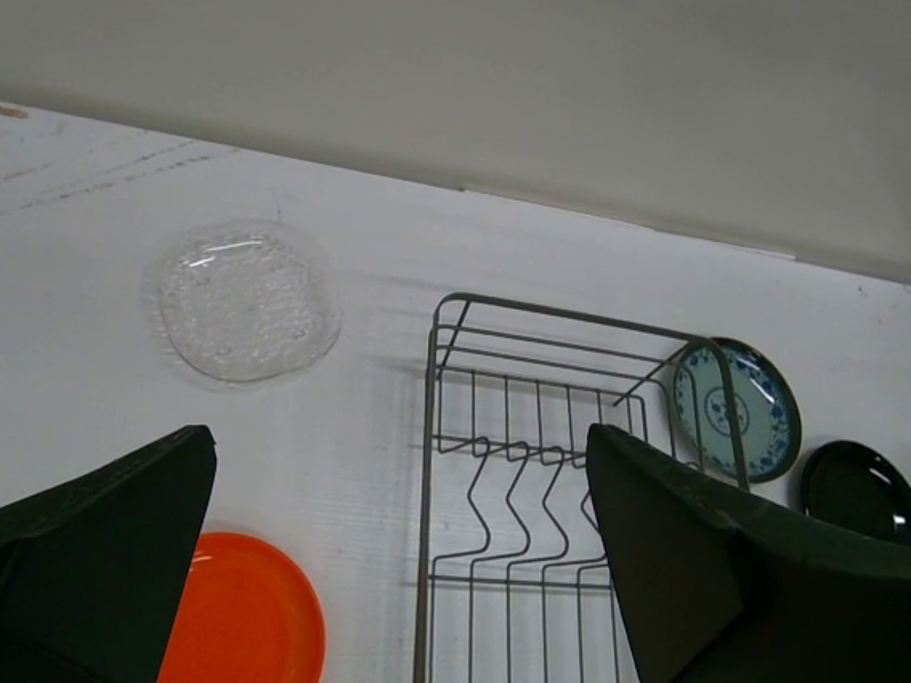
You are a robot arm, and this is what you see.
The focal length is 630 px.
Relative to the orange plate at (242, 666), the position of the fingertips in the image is higher.
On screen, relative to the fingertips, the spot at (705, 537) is lower.
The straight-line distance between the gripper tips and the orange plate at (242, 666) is 351mm.
